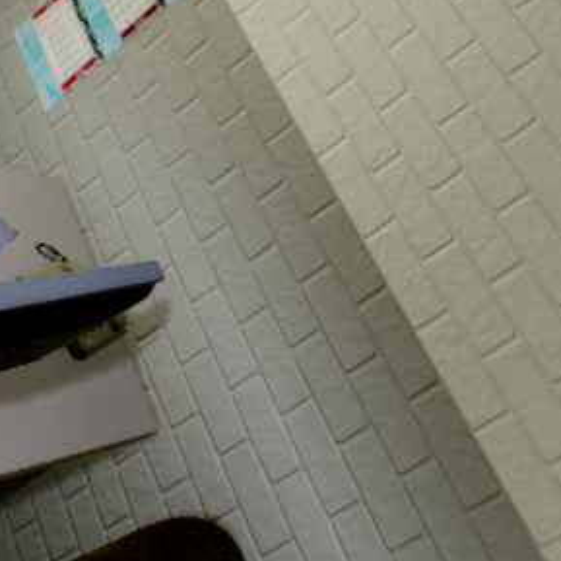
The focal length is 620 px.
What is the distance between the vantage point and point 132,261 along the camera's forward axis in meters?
1.85

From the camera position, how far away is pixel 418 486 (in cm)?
141

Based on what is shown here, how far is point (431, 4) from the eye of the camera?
1.42m

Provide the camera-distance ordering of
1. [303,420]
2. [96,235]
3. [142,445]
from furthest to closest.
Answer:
[96,235] > [142,445] > [303,420]

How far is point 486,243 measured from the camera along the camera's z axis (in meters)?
1.34

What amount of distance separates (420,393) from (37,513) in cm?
117

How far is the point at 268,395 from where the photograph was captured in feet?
5.28

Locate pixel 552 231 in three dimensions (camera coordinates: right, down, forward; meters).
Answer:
(0.59, -0.10, 1.27)

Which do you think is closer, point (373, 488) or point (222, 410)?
point (373, 488)

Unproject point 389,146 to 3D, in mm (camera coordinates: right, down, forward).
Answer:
(269, -329, 1465)

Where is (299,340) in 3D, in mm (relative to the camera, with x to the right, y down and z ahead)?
(60, 138, 1571)

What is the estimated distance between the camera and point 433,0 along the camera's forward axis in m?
1.42

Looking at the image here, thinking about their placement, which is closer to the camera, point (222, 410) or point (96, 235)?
point (222, 410)

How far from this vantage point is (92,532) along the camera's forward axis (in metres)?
1.86

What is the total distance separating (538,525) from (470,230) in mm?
623

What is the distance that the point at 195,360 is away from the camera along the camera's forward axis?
172 centimetres

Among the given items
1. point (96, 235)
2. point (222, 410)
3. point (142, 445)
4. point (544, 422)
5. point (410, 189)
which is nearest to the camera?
point (544, 422)

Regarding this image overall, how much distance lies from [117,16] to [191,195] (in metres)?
0.64

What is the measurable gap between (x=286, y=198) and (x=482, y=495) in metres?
0.83

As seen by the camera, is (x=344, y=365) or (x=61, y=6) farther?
(x=61, y=6)

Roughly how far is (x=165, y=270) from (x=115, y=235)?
0.69ft

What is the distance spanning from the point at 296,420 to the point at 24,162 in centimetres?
121

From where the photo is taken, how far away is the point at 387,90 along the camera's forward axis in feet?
4.83
